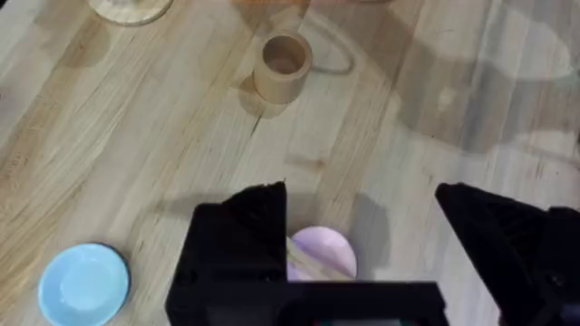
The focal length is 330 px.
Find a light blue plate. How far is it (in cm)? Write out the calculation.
Position in the image: (83, 288)
Edges: (39, 284), (128, 284)
Span in pixels = 128 - 39 = 89 px
Physical span ~ 7.9 cm
Distance = focal length * physical span / span in pixels = 330 * 7.9 / 89 = 29.3 cm
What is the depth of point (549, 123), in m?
0.41
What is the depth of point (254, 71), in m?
0.36
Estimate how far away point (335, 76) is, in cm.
39.7
